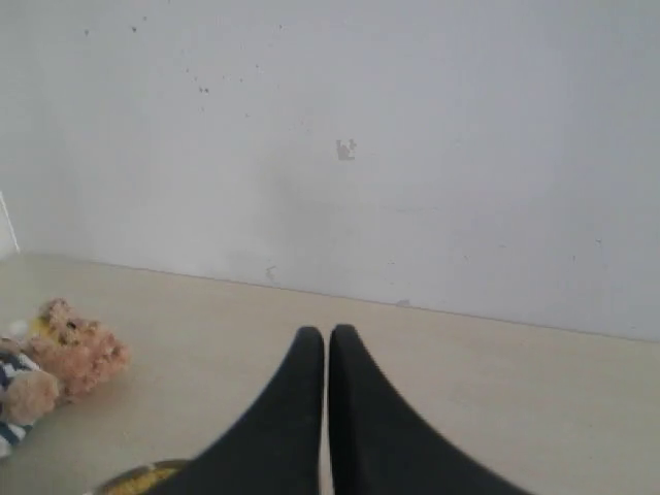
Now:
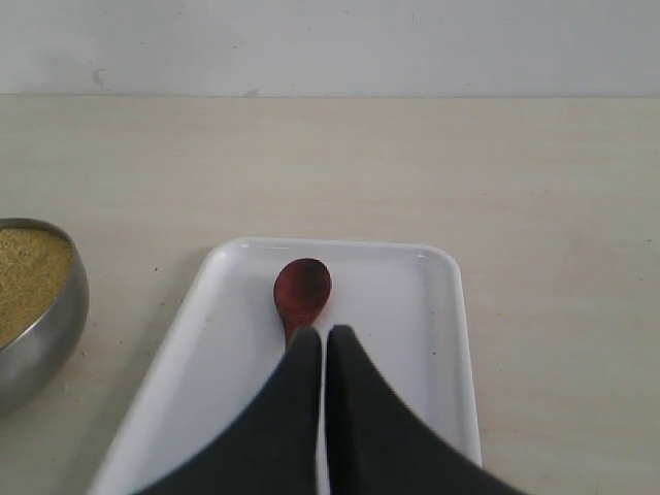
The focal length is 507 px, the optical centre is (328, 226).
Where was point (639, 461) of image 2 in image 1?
out of view
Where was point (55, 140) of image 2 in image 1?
[229, 333]
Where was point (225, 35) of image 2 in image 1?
[385, 253]
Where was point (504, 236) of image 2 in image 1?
out of view
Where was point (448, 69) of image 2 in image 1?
[606, 308]
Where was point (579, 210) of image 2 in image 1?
out of view
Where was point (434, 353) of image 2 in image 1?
out of view
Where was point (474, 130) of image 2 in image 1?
[639, 385]
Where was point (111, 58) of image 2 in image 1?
[285, 259]
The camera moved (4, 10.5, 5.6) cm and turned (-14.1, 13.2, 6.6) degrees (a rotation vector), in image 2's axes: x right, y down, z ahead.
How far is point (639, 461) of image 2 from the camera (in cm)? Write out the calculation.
In image 1: out of view, so can't triangulate
Estimated depth ≈ 28.1 cm
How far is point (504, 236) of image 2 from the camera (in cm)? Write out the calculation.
In image 1: out of view, so can't triangulate
Estimated depth ≈ 44.0 cm
